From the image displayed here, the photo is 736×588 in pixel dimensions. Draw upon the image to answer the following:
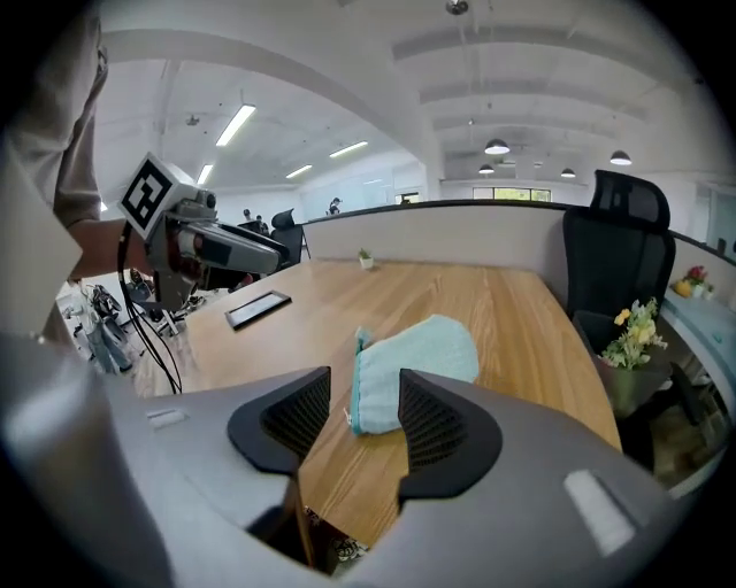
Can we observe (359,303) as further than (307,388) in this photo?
Yes

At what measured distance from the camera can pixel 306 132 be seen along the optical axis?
11.998 ft

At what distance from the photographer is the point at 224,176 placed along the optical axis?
384.8 centimetres

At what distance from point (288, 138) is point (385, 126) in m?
3.564

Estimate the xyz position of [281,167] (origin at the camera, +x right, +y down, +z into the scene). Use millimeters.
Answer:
(-3123, -4340, 5162)

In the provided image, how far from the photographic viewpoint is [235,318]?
46.9 cm

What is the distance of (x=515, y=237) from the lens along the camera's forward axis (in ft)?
1.738

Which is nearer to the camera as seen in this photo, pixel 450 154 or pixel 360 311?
pixel 360 311

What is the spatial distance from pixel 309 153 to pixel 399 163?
10.104 ft

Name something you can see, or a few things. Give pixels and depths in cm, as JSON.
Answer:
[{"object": "pouch", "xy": [409, 356], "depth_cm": 22.5}]

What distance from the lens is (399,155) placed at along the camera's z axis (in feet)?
14.364

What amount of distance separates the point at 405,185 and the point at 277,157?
4.309 metres

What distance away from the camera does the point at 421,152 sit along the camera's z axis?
333.5 centimetres

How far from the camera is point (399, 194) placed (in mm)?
4995

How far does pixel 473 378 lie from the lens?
18.8 cm

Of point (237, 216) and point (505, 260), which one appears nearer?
point (505, 260)

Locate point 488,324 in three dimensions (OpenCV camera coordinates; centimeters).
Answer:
(25.7, 8.1, 32.1)

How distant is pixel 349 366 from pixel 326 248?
35.01 inches
